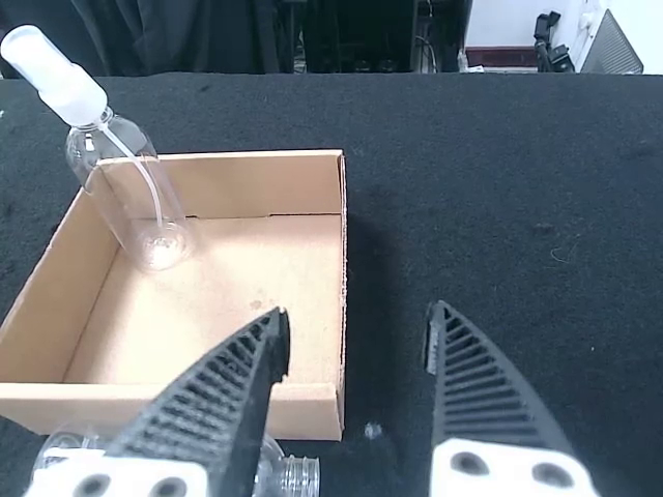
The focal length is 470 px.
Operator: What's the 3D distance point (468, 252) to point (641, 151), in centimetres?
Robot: 14.5
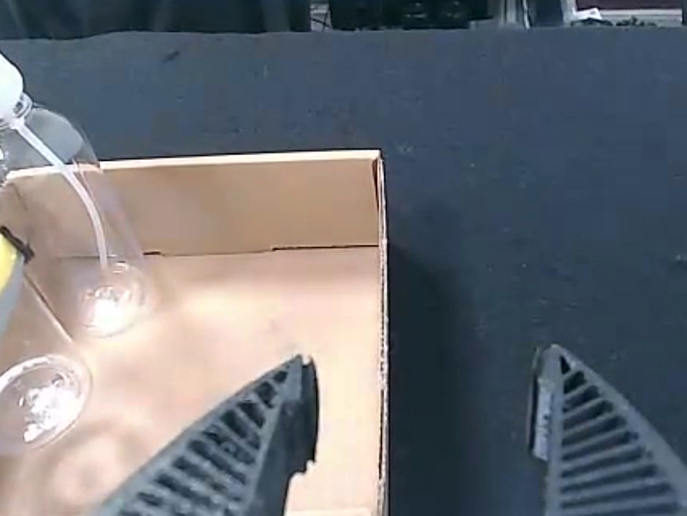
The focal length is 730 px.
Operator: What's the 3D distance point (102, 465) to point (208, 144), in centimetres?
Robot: 16.3
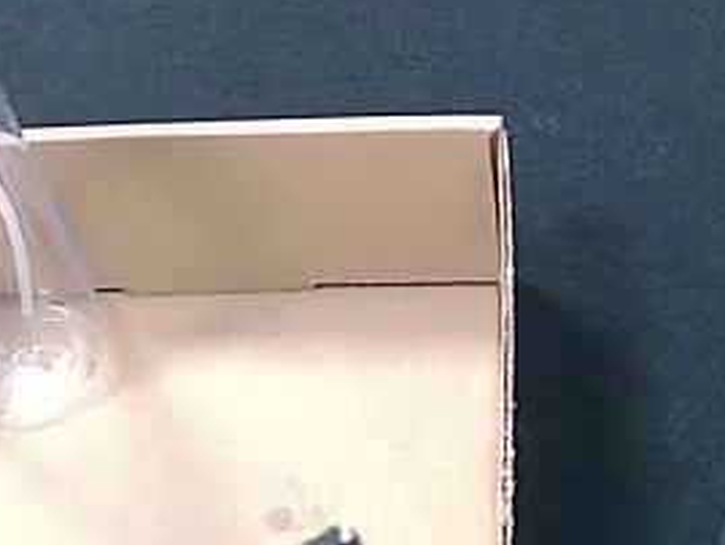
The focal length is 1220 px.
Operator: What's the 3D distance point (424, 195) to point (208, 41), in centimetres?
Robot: 12.8
